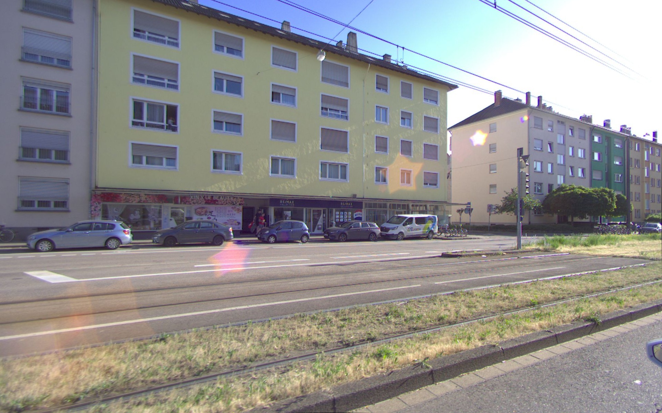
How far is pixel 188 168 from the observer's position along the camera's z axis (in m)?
23.7

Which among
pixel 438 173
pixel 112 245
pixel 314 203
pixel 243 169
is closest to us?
pixel 112 245

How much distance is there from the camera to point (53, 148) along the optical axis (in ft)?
65.9

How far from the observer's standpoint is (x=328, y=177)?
29.5 m

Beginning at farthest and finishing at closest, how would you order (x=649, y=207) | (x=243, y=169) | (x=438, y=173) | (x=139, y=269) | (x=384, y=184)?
(x=649, y=207), (x=438, y=173), (x=384, y=184), (x=243, y=169), (x=139, y=269)

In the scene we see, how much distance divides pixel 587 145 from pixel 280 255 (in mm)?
57512

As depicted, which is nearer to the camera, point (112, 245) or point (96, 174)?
point (112, 245)

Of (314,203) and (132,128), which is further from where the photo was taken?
(314,203)

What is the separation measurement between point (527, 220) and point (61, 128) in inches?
1903

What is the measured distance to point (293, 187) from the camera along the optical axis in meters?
27.7

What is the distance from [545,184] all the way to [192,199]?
45.1 meters

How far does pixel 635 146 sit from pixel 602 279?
7328 cm

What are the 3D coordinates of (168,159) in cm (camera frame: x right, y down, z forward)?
(-1141, -328, 2342)

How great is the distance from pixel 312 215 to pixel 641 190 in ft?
212

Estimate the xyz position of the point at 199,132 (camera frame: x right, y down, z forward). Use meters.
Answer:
(-9.51, -5.20, 24.06)

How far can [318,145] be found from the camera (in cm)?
2891

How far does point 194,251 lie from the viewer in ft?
51.3

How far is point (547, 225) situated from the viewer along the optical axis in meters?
39.5

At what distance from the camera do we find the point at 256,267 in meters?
9.64

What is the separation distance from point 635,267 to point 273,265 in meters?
10.4

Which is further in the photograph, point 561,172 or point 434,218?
point 561,172

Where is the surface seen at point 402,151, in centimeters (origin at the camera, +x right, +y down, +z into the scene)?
(681, -543, 3355)

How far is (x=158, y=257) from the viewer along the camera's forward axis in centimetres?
1313
